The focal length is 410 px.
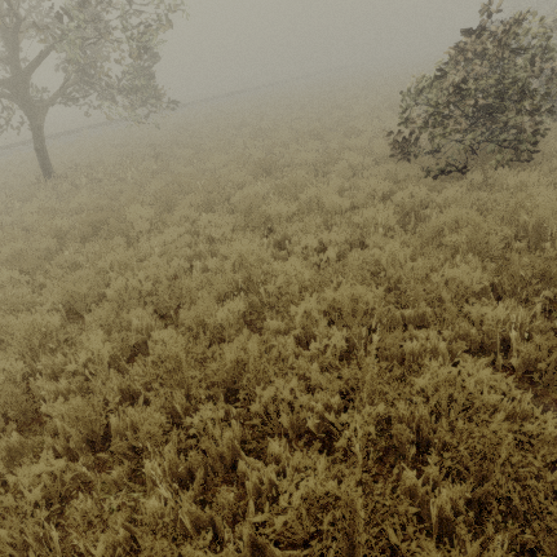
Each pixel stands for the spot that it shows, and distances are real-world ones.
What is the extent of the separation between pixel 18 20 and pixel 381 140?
36.5ft

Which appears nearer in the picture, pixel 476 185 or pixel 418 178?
pixel 476 185

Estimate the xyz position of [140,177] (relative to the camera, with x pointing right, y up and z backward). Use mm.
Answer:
(-4571, 3268, -13369)

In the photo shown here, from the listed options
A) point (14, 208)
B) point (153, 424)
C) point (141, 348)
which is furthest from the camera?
point (14, 208)

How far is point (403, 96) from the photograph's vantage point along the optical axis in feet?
32.2

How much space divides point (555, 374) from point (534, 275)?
1.46 m

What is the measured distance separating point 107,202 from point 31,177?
700 cm

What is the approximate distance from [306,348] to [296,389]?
133 cm

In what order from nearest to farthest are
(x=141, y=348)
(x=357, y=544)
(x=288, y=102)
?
1. (x=357, y=544)
2. (x=141, y=348)
3. (x=288, y=102)

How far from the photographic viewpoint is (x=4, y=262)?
7.65m

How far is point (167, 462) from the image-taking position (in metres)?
3.14

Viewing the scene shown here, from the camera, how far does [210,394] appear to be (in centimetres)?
417

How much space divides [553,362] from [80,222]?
29.0 ft

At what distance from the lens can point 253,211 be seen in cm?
828

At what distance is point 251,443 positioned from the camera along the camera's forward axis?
3.68m

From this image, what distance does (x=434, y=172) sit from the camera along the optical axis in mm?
9559

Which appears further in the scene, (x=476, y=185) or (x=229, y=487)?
(x=476, y=185)

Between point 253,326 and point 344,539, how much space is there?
3.10 metres

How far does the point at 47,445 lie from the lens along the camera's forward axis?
3.64m

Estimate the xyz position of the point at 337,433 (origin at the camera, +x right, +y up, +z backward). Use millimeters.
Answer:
(488, -1319, -3484)

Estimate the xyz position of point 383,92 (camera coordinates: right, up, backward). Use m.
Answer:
(5.83, 10.59, -25.49)

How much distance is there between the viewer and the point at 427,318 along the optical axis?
16.5 feet

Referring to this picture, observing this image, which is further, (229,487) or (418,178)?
(418,178)
